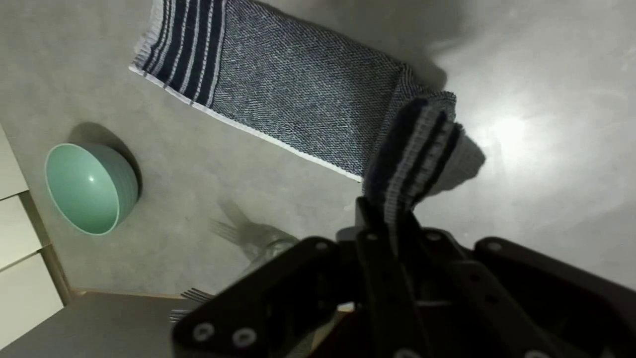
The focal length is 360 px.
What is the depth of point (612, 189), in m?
0.37
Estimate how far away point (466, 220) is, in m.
0.43
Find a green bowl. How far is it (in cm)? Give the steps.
Location: (89, 189)
Edges: (56, 145), (123, 220)
Size in pixels = √((123 − 56)² + (220 − 145)²) = 101 px
Real size ≈ 15.9 cm
Depth = focal length × real size ÷ size in pixels = 360 × 15.9 ÷ 101 = 56.7 cm
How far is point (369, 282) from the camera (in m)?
0.10
